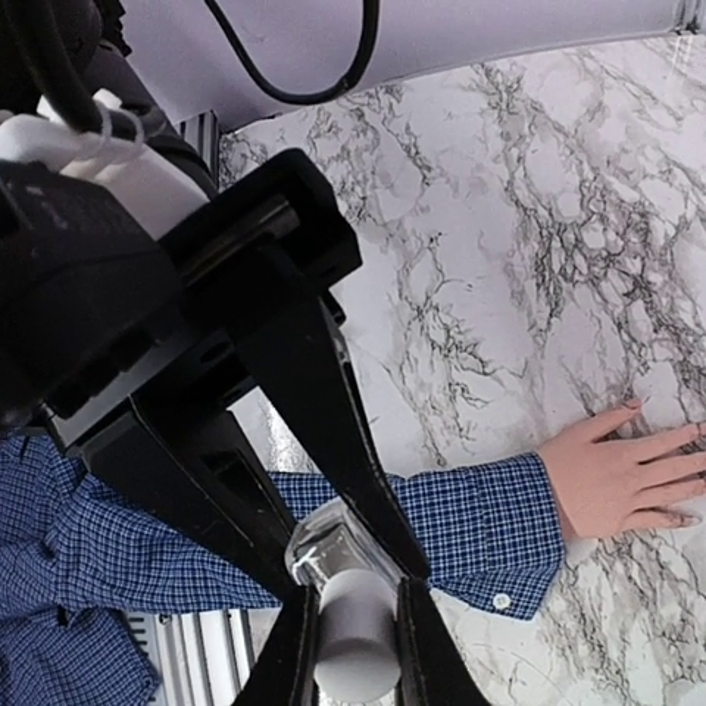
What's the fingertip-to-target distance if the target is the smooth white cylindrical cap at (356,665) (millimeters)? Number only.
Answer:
19
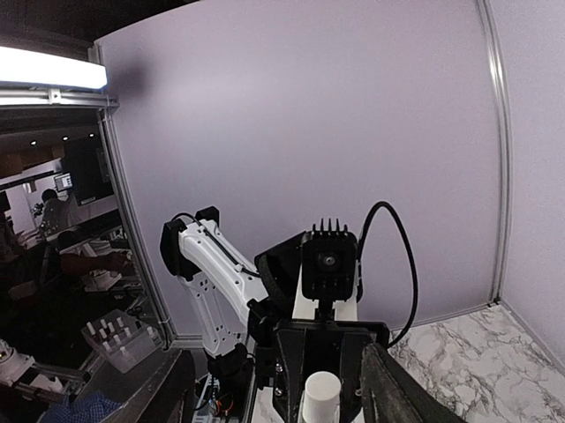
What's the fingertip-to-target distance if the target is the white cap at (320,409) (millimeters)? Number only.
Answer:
56
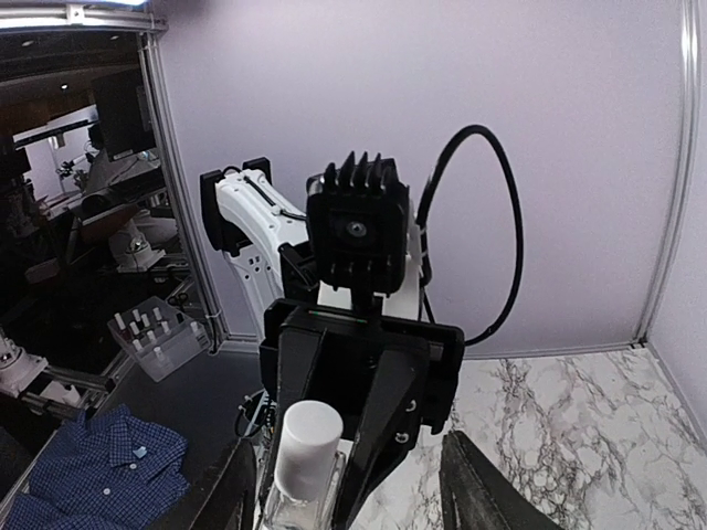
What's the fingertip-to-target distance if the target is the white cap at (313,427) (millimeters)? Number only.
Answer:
13
